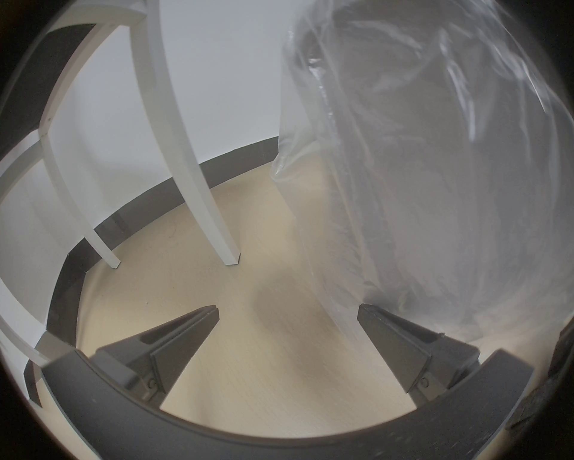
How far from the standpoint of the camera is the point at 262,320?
17.9cm

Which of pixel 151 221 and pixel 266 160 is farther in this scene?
pixel 266 160

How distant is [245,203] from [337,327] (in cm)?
33.2

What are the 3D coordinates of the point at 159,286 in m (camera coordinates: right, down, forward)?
(-0.235, 0.105, 0.224)

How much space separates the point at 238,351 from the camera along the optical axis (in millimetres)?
151

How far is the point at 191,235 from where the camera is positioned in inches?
12.50

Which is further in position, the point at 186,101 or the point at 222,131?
the point at 222,131

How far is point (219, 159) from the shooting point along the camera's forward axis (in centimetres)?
46.2

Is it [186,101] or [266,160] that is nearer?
[186,101]

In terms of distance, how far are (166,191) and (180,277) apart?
309mm

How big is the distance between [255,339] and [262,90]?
67.4 cm

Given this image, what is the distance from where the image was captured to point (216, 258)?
0.860 feet

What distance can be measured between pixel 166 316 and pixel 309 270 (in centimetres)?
23.9

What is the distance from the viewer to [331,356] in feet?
0.453

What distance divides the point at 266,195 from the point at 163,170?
0.323 meters

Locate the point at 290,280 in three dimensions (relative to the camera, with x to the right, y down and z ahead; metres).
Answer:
(0.004, 0.074, 0.218)

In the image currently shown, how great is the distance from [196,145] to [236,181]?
0.564 ft

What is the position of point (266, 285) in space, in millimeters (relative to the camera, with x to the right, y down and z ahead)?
(-30, 81, 216)

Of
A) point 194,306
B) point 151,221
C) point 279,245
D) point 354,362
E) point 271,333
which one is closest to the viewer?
point 354,362

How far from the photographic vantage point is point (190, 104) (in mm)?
318

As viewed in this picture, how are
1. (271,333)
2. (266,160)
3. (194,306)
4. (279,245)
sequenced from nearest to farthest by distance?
(271,333), (194,306), (279,245), (266,160)

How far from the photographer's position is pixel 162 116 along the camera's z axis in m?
0.099

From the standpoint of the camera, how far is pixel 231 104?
39.0cm
